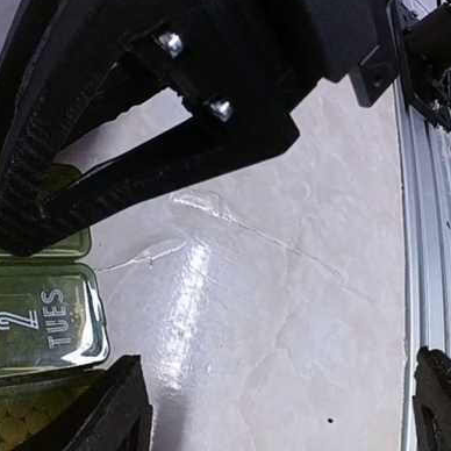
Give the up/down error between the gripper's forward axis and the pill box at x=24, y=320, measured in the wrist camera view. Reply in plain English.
I'd say 0.7 inches up.

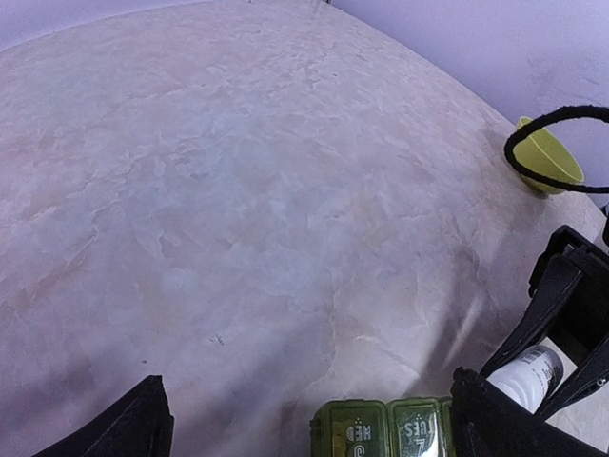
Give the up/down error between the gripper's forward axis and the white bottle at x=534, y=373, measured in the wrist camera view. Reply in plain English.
I'd say 1.1 inches down.

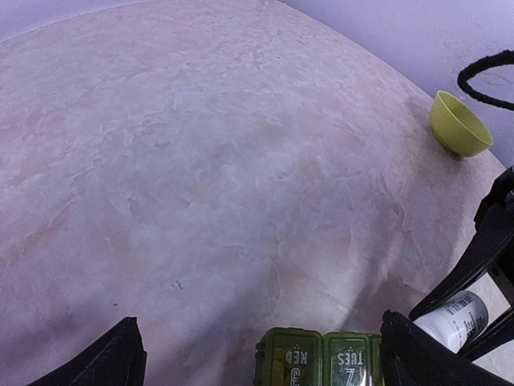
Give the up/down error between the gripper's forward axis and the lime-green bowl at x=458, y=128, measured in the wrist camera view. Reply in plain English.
I'd say 1.3 inches up.

